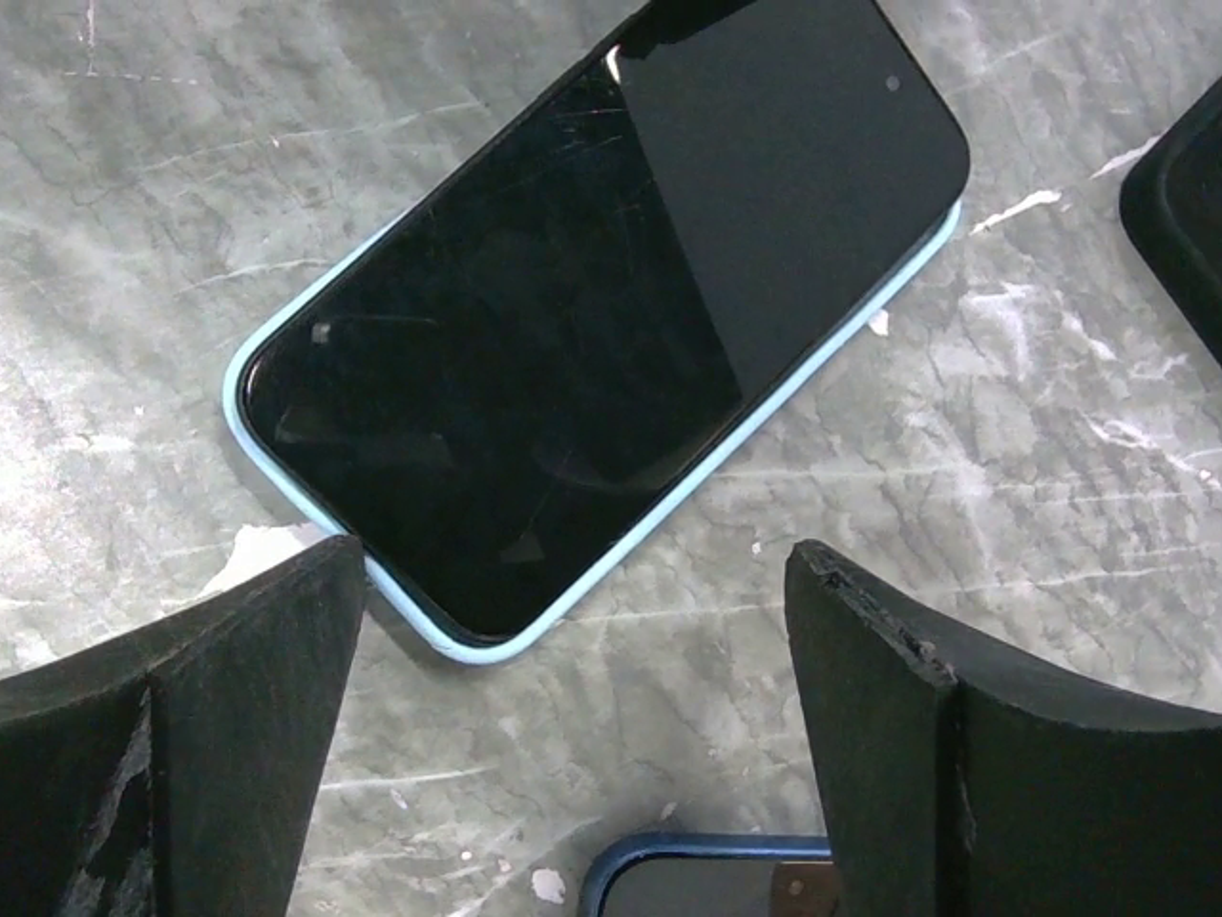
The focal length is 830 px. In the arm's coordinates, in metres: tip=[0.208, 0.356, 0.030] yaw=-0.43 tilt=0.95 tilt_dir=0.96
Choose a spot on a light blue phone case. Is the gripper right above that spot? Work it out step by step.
Light blue phone case: pixel (493, 654)
Where the gripper would land: (563, 555)
Error right in the image ≈ -0.013 m
Error up in the image ≈ -0.018 m
Image right, in the arm's axes = (cos(yaw), sin(yaw)) = (cos(-0.43), sin(-0.43)) = (0.909, -0.417)
Image up, in the arm's axes = (-sin(yaw), cos(yaw)) = (0.417, 0.909)
Move = error right × image right + error up × image up = -0.013 × (0.909, -0.417) + (-0.018) × (0.417, 0.909) = (-0.019, -0.011) m
New position = tip + move = (0.208, 0.356) + (-0.019, -0.011) = (0.189, 0.345) m
Distance to move = √((-0.019)² + (-0.011)²) = 0.022 m
Lined up (within 0.02 m)? 0.022 ≥ 0.02, so no
